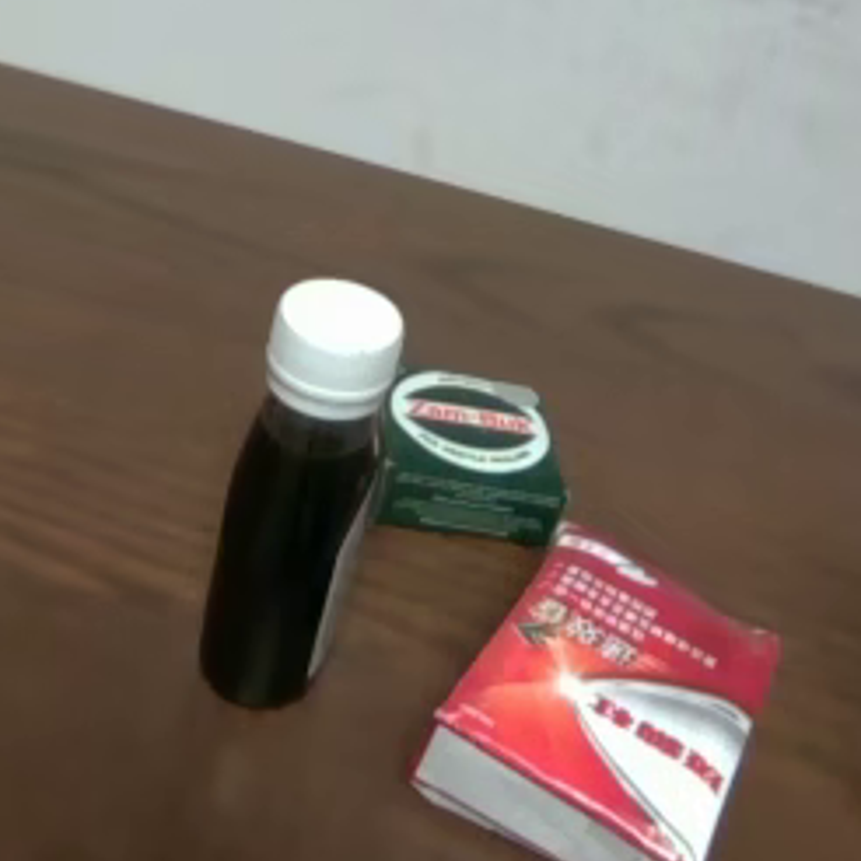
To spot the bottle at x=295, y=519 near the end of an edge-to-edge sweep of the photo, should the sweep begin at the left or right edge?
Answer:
Right.
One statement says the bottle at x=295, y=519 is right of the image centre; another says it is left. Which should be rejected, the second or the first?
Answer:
The first.
